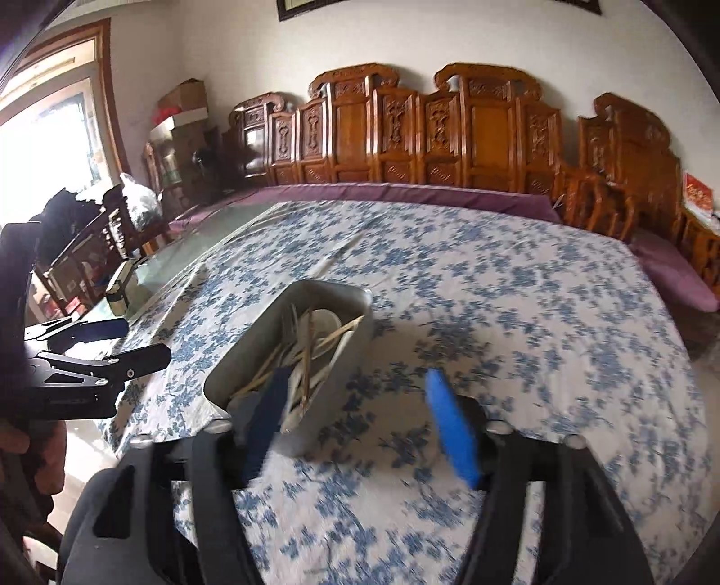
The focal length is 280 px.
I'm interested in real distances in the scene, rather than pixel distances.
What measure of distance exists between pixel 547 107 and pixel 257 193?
1632mm

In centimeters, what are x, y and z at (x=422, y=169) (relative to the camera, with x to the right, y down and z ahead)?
(30.8, -64.8, 120.3)

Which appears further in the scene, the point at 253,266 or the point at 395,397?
the point at 253,266

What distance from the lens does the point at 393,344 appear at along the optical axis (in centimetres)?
33.8

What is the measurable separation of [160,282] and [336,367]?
569 millimetres

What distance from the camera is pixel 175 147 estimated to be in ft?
4.48

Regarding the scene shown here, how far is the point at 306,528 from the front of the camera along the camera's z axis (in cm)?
17.8

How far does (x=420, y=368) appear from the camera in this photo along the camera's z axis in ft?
1.00

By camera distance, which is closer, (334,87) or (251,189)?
(334,87)

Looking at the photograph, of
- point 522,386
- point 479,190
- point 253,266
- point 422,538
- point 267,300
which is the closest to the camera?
point 422,538

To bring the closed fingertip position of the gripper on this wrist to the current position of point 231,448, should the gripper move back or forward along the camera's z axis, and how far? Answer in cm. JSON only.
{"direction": "back", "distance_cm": 5.9}

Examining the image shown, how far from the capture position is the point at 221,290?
486mm

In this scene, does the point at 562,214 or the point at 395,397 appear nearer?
the point at 395,397

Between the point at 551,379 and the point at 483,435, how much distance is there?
266 mm

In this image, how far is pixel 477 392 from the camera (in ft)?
0.88

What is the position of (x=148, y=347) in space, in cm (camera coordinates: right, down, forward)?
(-14.0, 2.9, 14.4)

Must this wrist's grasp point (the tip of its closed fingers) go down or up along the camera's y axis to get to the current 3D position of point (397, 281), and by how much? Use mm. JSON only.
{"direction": "up", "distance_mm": 73}

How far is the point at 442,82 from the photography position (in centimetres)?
95.6

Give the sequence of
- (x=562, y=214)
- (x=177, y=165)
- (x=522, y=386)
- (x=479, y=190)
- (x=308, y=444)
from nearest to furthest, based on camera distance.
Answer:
1. (x=308, y=444)
2. (x=522, y=386)
3. (x=562, y=214)
4. (x=479, y=190)
5. (x=177, y=165)

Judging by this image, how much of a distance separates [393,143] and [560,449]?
1.43 m

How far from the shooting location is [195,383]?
12.43 inches

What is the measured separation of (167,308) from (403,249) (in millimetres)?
486

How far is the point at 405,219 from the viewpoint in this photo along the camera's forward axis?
628mm

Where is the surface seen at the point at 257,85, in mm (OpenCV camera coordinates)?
(-666, -1437, 1310)

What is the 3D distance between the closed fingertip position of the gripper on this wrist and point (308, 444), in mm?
151

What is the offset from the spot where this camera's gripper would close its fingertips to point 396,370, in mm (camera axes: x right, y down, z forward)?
(42, 39, 178)

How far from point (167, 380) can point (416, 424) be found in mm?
343
